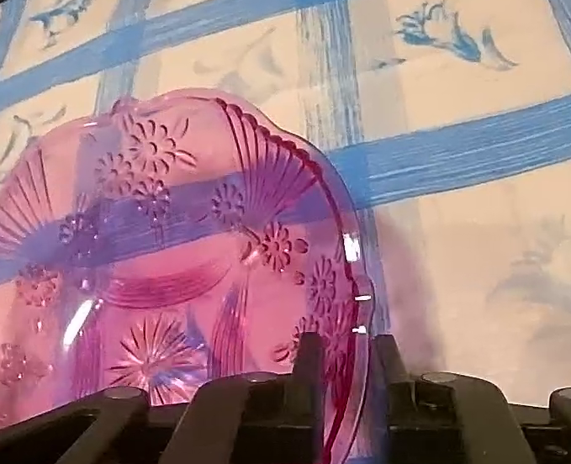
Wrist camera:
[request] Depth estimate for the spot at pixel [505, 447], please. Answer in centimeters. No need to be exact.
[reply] 7 centimeters
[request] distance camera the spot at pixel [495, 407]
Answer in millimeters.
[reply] 85 millimeters
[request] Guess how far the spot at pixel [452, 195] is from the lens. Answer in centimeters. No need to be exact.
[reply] 21 centimeters
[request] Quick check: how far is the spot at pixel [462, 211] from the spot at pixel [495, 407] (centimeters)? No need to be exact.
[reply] 13 centimeters
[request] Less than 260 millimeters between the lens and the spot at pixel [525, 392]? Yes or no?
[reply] Yes
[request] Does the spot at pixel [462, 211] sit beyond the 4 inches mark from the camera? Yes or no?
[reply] Yes
